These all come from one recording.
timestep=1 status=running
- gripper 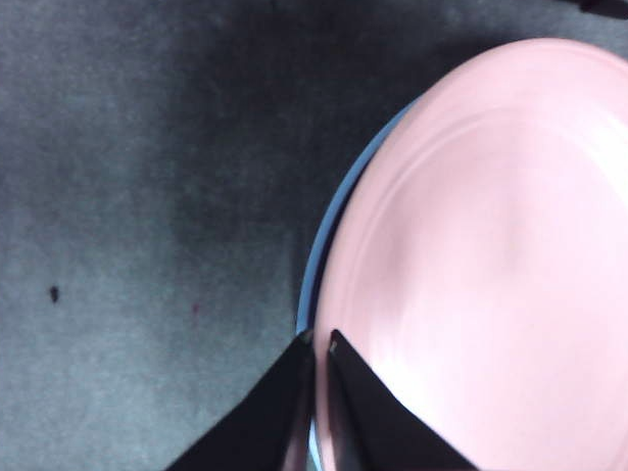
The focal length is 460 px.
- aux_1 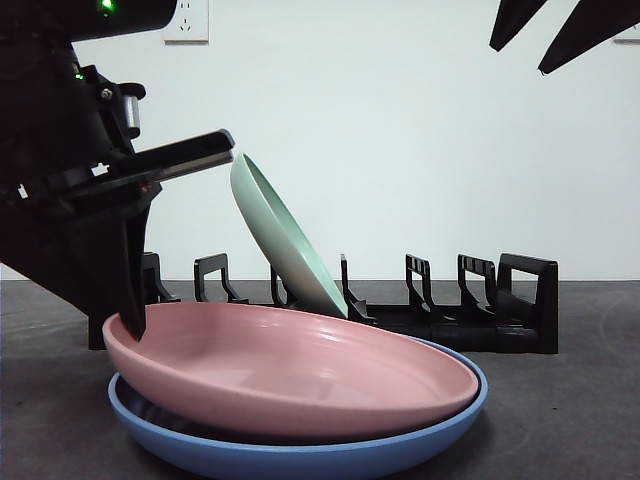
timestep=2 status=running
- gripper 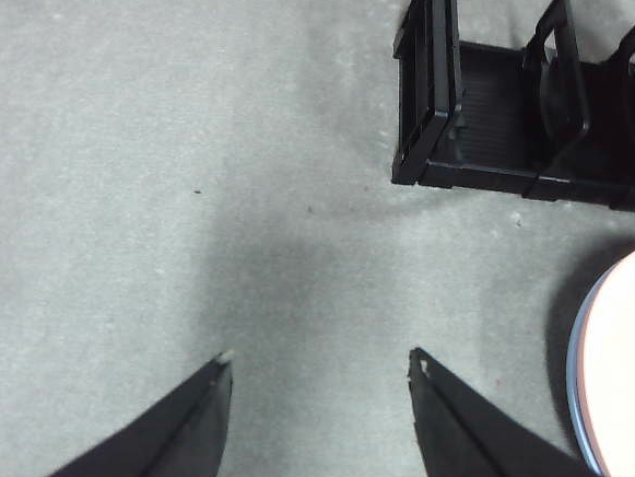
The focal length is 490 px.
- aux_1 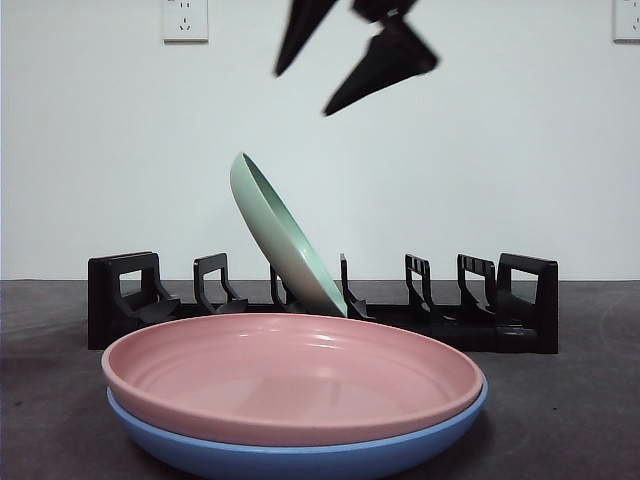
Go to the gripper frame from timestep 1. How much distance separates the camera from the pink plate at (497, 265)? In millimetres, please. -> approximately 164 mm
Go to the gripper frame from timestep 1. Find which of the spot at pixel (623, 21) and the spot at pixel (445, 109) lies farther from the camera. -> the spot at pixel (623, 21)
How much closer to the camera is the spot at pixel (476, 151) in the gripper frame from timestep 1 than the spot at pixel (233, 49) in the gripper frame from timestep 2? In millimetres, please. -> 206 mm
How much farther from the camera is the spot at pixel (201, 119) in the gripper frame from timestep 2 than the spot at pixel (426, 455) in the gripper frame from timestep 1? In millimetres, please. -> 267 mm
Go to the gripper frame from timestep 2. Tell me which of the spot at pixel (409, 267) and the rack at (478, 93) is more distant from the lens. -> the rack at (478, 93)
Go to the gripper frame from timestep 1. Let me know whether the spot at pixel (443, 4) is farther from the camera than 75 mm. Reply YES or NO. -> YES
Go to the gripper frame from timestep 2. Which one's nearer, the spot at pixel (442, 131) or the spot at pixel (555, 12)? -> the spot at pixel (442, 131)
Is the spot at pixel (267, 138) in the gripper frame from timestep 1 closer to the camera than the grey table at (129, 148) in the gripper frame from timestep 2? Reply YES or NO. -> YES
